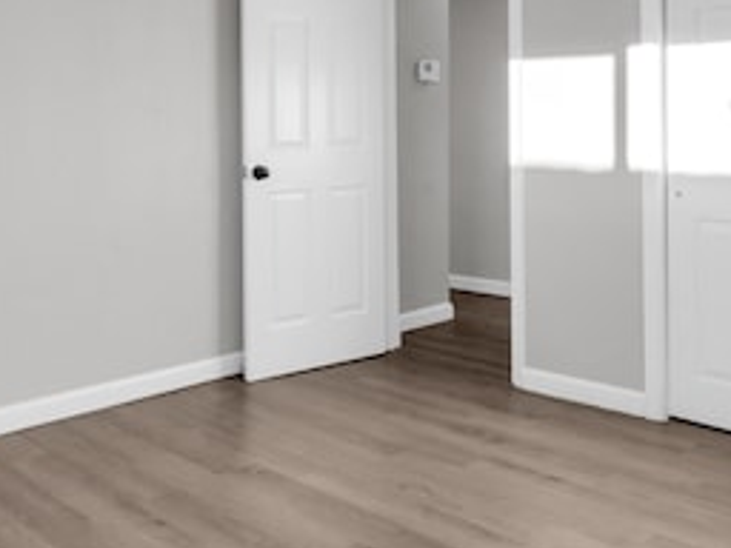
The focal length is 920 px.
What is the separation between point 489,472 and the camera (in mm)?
3325

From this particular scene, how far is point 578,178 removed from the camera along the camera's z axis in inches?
157

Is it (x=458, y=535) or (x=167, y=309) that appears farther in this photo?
(x=167, y=309)

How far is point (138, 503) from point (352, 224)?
2.04 metres

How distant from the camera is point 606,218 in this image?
154 inches

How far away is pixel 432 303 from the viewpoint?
5773mm

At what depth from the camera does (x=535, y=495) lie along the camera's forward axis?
312 cm

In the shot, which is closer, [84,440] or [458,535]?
[458,535]

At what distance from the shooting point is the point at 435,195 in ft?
18.8

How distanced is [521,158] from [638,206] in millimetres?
615

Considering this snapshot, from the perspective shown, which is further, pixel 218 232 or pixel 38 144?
pixel 218 232

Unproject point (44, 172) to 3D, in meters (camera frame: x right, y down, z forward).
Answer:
(-1.31, -0.42, 3.74)

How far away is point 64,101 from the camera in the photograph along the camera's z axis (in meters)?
3.77

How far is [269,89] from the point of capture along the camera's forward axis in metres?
4.31

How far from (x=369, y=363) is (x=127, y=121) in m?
1.74

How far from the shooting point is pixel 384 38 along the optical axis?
475 cm

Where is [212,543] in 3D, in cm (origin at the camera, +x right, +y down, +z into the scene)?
(-44, 76, 277)

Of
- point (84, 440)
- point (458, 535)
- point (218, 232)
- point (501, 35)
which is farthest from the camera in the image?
point (501, 35)

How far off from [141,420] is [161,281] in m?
0.66

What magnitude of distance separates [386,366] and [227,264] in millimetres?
966

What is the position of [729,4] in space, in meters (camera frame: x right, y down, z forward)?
(1.41, -1.05, 3.46)

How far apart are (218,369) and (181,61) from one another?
1.47 m

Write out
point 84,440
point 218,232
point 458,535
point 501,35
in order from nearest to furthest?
point 458,535 < point 84,440 < point 218,232 < point 501,35
